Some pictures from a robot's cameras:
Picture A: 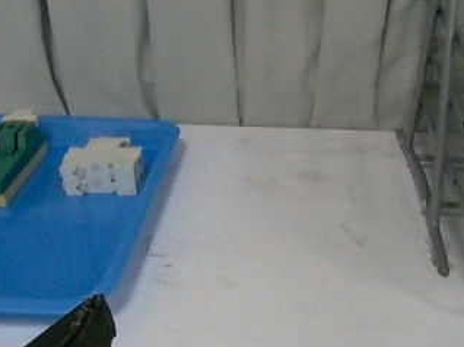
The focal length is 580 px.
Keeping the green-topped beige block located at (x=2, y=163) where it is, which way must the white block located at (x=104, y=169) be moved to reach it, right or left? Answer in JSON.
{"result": "left"}
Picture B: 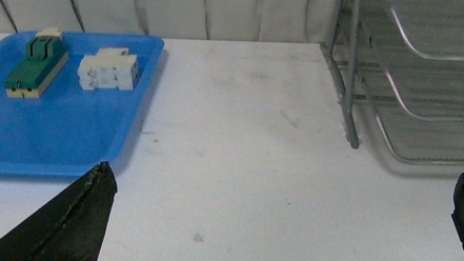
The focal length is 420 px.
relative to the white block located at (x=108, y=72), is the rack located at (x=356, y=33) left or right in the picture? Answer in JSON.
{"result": "right"}
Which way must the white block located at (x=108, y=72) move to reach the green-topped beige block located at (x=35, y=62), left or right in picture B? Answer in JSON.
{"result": "left"}
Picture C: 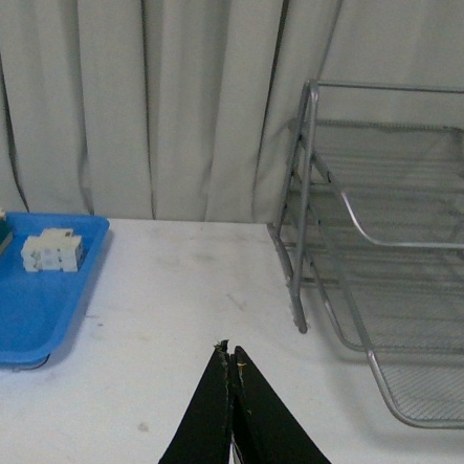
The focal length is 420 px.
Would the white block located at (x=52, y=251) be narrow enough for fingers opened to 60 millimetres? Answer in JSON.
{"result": false}
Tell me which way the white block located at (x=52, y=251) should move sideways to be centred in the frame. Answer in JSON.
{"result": "right"}
